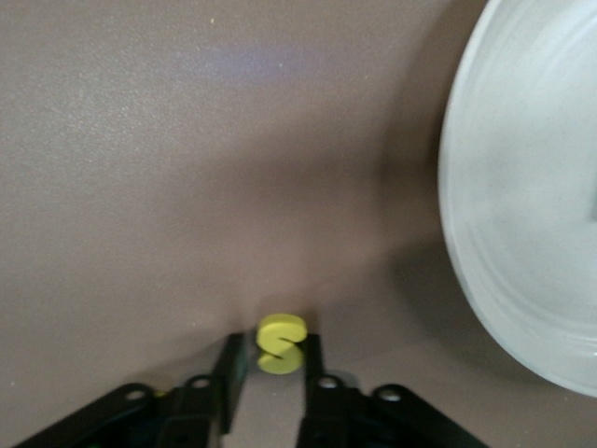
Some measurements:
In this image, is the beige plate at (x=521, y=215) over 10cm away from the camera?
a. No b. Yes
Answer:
b.
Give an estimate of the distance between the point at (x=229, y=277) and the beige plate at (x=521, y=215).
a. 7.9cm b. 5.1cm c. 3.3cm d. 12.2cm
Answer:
d.
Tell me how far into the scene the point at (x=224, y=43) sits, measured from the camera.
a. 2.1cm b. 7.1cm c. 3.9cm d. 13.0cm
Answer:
d.
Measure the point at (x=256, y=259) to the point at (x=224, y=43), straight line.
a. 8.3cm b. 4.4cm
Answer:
a.
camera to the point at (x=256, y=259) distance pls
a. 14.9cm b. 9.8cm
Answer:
a.
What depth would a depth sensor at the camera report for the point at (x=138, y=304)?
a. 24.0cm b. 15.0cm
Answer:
b.
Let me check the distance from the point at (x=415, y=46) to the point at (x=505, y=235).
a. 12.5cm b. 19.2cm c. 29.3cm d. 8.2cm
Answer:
d.
